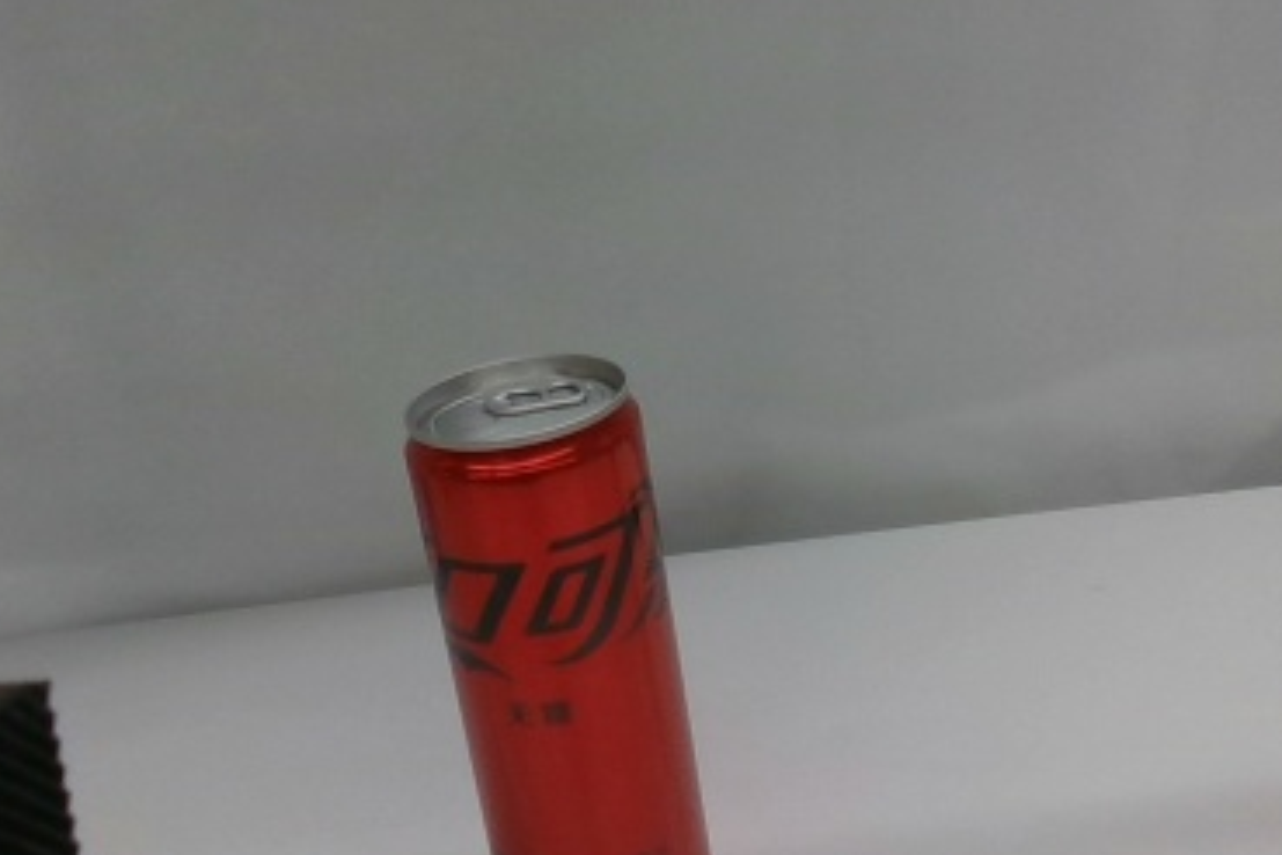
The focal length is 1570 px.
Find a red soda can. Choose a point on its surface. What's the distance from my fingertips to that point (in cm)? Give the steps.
Where the fingertips would meet: pixel (739, 797), depth ≈ 11.9 cm
Red soda can: pixel (522, 453), depth ≈ 34.5 cm
Ahead = object depth - fingertip depth = 34.5 - 11.9 = 22.6 cm
Right of the fingertips ≈ -3.4 cm
Down from the fingertips ≈ -1.4 cm
Total distance = sqrt(ahead^2 + right^2 + down^2) = sqrt(22.6^2 + (-3.4)^2 + (-1.4)^2) = 22.9 cm
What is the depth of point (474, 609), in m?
0.36
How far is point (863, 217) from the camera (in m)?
0.59
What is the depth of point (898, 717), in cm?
47.9
